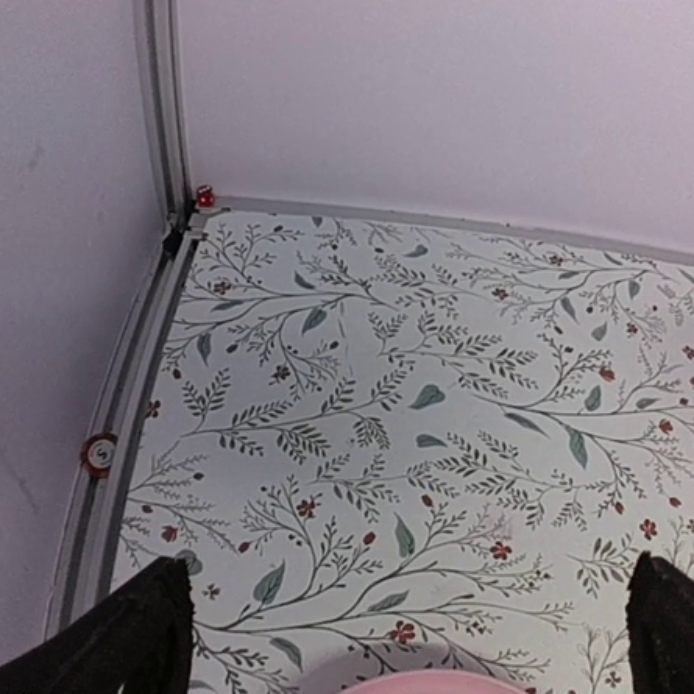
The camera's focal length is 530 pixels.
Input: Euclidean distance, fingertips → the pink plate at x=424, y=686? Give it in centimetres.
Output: 23.4
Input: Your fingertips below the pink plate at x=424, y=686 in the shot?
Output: no
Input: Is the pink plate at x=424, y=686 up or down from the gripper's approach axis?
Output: down
